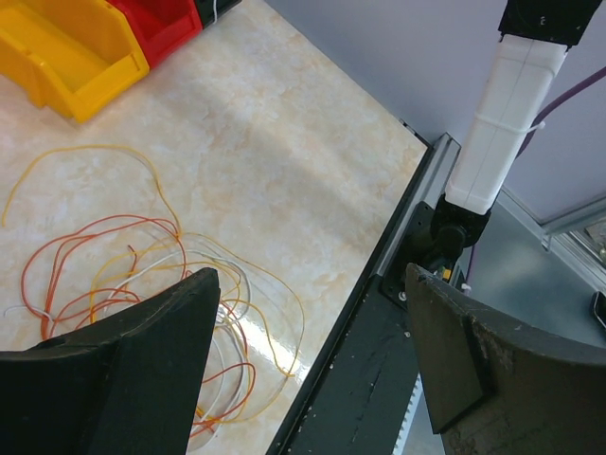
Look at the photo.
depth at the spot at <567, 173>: 27.2 in.
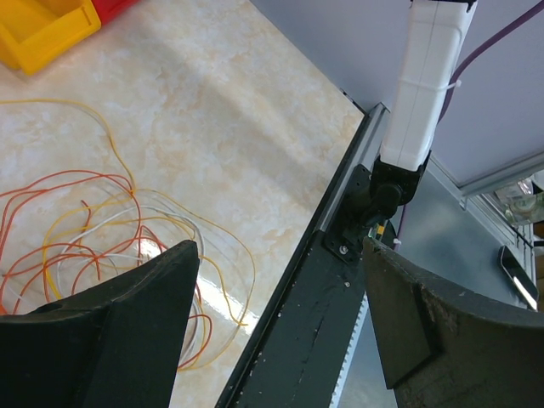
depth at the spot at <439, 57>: 13.3 in.
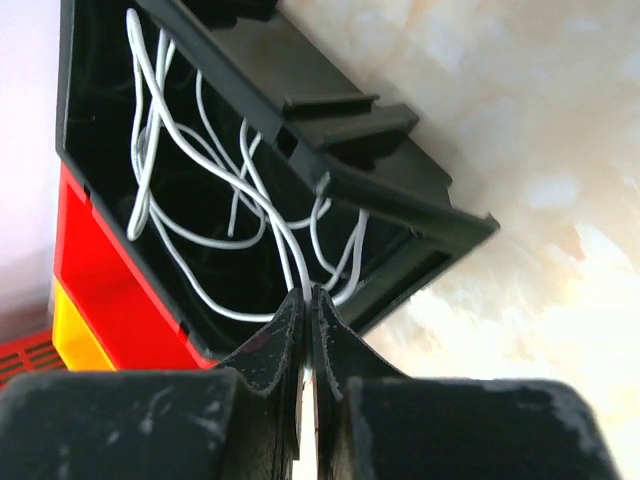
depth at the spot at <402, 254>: 5.4 in.
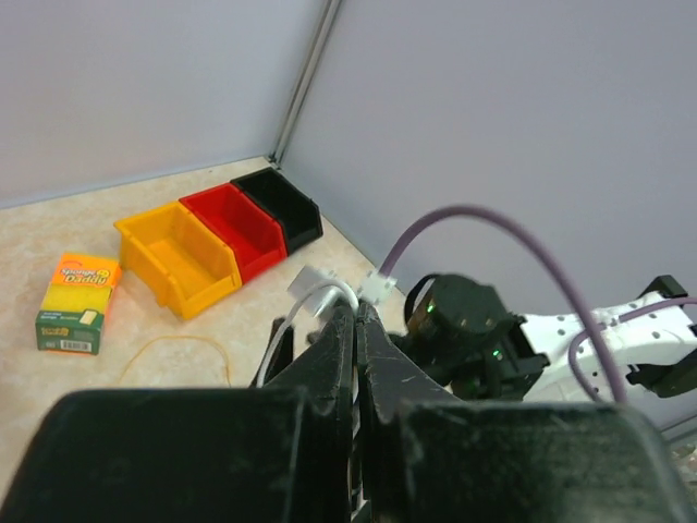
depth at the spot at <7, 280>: 23.6 in.
